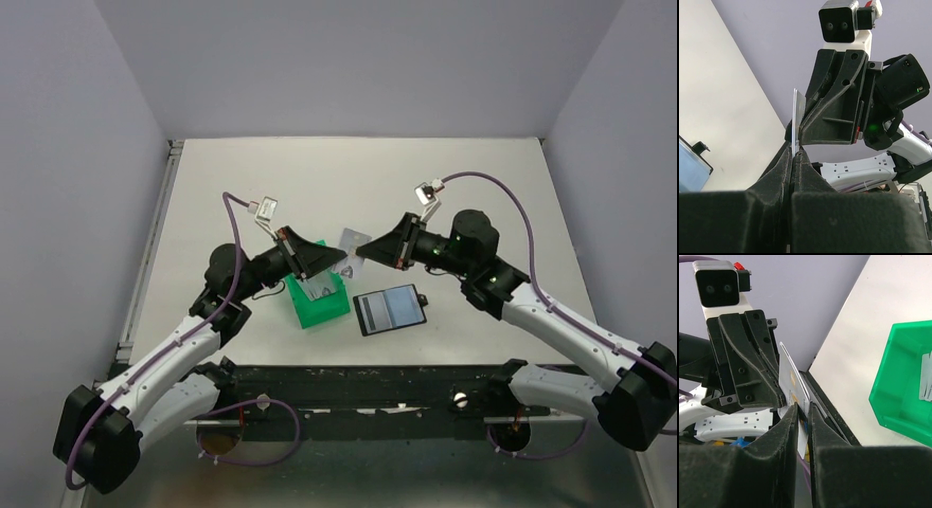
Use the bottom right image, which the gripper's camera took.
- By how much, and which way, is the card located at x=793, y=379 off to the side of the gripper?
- Left 0.7cm
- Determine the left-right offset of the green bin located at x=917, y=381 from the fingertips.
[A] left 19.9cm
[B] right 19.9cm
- [B] right 19.9cm
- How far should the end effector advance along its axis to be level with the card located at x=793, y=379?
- 1.3cm
